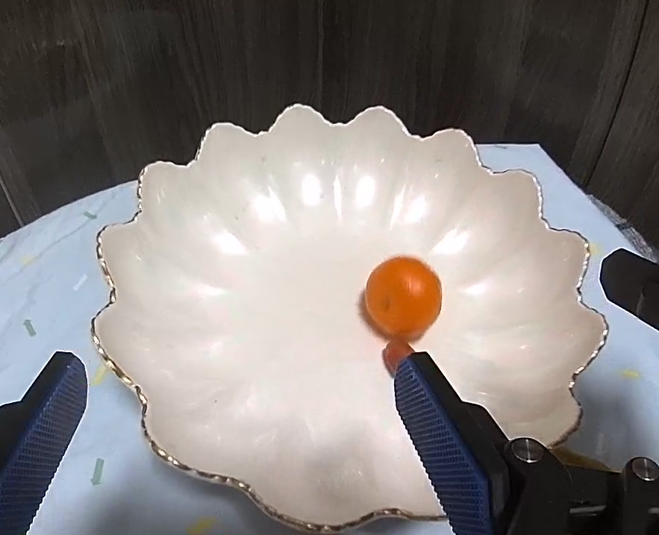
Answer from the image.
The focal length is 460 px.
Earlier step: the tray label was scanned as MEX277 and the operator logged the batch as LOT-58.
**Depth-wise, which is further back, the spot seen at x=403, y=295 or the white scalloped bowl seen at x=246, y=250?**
white scalloped bowl

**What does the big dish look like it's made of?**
It looks like glossy glazed ceramic or porcelain.

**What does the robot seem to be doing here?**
It seems to be reaching into a dish to pick up or place a small item.

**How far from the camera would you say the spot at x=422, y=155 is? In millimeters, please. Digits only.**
326

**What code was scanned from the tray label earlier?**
The tray label was scanned as MEX277.

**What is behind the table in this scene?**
There is a dark panel with a wood-grain look behind the table.

